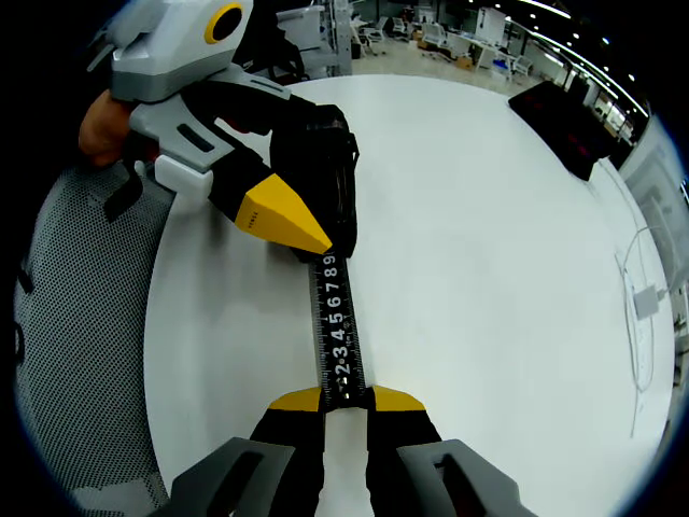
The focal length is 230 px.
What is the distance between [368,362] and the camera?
133 mm

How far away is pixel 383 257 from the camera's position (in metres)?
0.160

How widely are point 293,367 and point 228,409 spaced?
6.0 cm

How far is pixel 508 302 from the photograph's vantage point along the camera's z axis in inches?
5.57

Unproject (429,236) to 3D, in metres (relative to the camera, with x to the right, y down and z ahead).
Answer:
(0.062, -0.028, 0.165)

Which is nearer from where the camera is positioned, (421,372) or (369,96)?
(421,372)

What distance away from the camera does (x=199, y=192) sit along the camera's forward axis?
0.295ft

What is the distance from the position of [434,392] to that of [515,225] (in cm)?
16.3

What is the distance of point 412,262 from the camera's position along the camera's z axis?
0.157 meters

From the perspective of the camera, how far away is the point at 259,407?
123mm

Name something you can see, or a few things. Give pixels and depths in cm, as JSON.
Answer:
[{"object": "table", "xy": [483, 268], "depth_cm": 15.3}]

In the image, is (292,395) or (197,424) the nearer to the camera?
(292,395)

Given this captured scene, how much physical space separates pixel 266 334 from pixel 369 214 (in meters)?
0.117

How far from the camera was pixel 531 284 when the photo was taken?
0.145 m

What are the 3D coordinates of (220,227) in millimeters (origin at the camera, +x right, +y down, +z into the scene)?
(-114, -40, 179)

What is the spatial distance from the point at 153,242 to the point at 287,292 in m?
0.189

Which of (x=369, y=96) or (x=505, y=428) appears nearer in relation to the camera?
(x=505, y=428)

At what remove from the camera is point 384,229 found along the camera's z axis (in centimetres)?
16.8
